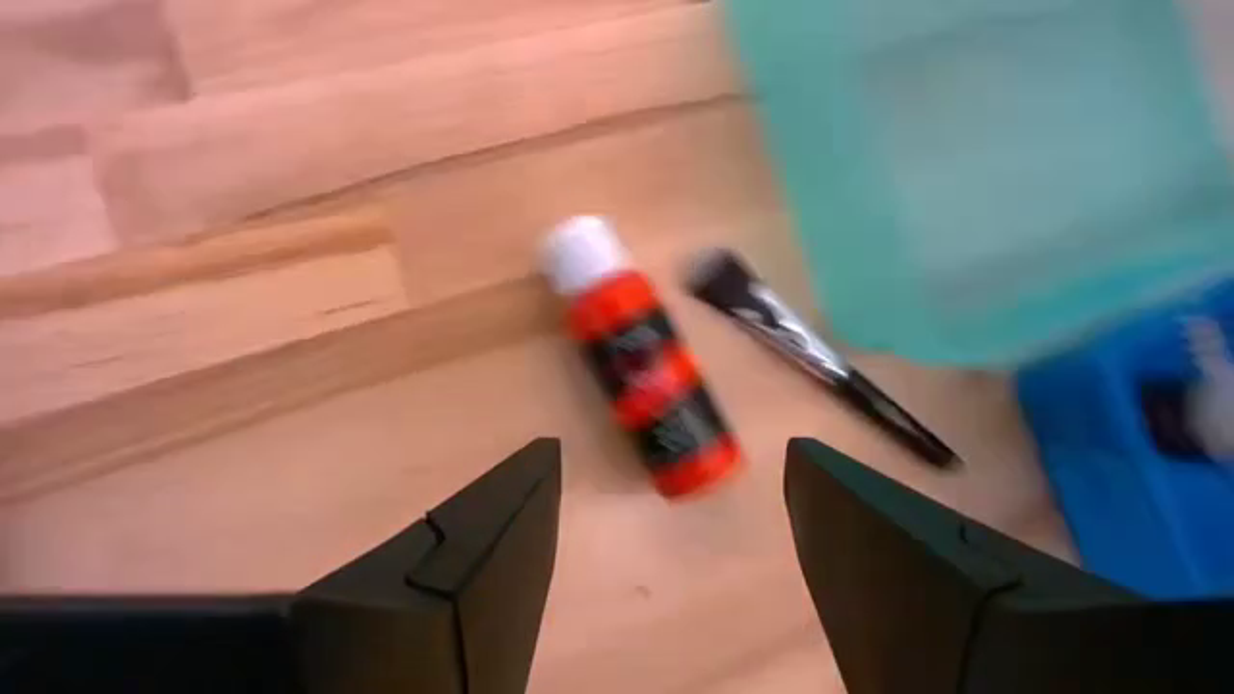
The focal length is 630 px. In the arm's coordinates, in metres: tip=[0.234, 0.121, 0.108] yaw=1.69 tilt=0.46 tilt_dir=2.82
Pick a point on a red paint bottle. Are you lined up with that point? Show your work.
Red paint bottle: pixel (641, 359)
Where the gripper would land: (581, 426)
Gap right in the picture ≈ 0.016 m
Gap up in the picture ≈ 0.023 m
Picture right, in the arm's axes = (cos(yaw), sin(yaw)) = (cos(1.69), sin(1.69)) = (-0.119, 0.993)
Picture up, in the arm's axes = (-sin(yaw), cos(yaw)) = (-0.993, -0.119)
Move = gap right × picture right + gap up × picture up = 0.016 × (-0.119, 0.993) + 0.023 × (-0.993, -0.119) = (-0.025, 0.013) m
Target = tip + move = (0.234, 0.121) + (-0.025, 0.013) = (0.209, 0.134) m
Distance to move = √((-0.025)² + 0.013²) = 0.028 m
Lined up (within 0.02 m)? 0.028 ≥ 0.02, so no
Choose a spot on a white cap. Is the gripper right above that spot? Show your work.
White cap: pixel (585, 257)
Where the gripper would land: (581, 426)
Gap right in the picture ≈ -0.002 m
Gap up in the picture ≈ 0.058 m
Picture right, in the arm's axes = (cos(yaw), sin(yaw)) = (cos(1.69), sin(1.69)) = (-0.119, 0.993)
Picture up, in the arm's axes = (-sin(yaw), cos(yaw)) = (-0.993, -0.119)
Move = gap right × picture right + gap up × picture up = -0.002 × (-0.119, 0.993) + 0.058 × (-0.993, -0.119) = (-0.057, -0.009) m
Target = tip + move = (0.234, 0.121) + (-0.057, -0.009) = (0.177, 0.112) m
Distance to move = √((-0.057)² + (-0.009)²) = 0.058 m
Lined up (within 0.02 m)? 0.058 ≥ 0.02, so no
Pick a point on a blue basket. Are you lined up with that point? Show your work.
Blue basket: pixel (1146, 502)
Where the gripper would land: (581, 426)
Gap right in the picture ≈ 0.195 m
Gap up in the picture ≈ -0.027 m
Picture right, in the arm's axes = (cos(yaw), sin(yaw)) = (cos(1.69), sin(1.69)) = (-0.119, 0.993)
Picture up, in the arm's axes = (-sin(yaw), cos(yaw)) = (-0.993, -0.119)
Move = gap right × picture right + gap up × picture up = 0.195 × (-0.119, 0.993) + (-0.027) × (-0.993, -0.119) = (0.004, 0.197) m
Target = tip + move = (0.234, 0.121) + (0.004, 0.197) = (0.238, 0.318) m
Distance to move = √(0.004² + 0.197²) = 0.197 m
Lined up (within 0.02 m)? 0.197 ≥ 0.02, so no
